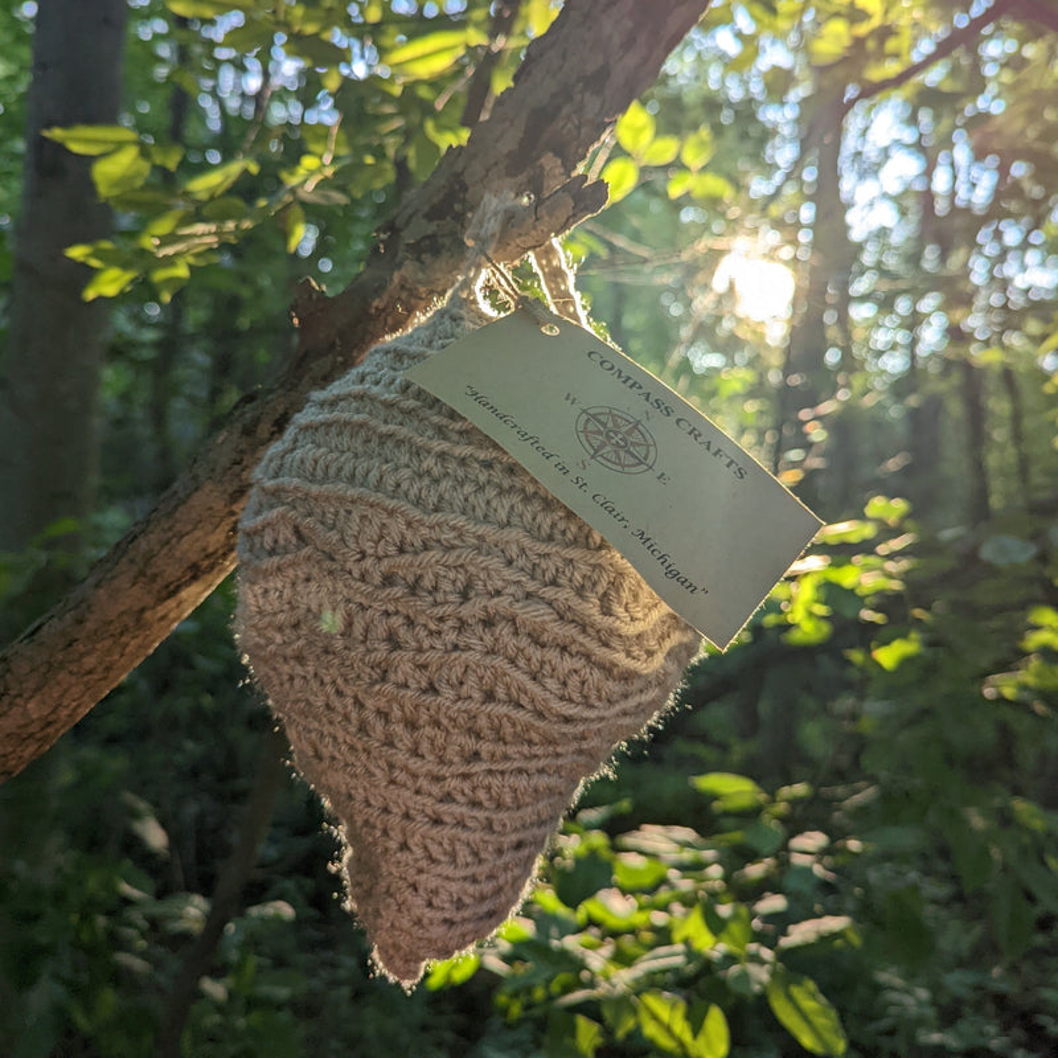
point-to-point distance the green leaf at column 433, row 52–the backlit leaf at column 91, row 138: 12.7cm
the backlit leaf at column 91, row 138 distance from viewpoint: 50.1cm
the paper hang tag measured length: 9.7cm
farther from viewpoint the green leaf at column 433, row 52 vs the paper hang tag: The green leaf
